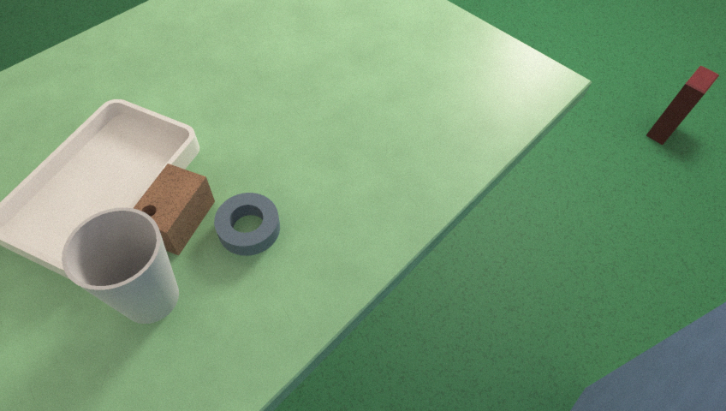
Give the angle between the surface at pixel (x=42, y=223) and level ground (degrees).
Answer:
0
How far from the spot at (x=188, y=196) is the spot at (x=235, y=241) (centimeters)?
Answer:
6.0
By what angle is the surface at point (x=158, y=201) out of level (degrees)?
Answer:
1
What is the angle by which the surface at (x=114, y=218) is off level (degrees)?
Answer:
83
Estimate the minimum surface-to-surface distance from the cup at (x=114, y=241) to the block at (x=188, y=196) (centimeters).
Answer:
1.7
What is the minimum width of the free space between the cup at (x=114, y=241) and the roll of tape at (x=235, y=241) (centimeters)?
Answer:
5.2
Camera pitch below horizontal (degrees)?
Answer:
56
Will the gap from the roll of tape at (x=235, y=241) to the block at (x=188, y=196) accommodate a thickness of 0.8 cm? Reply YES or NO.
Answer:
YES.
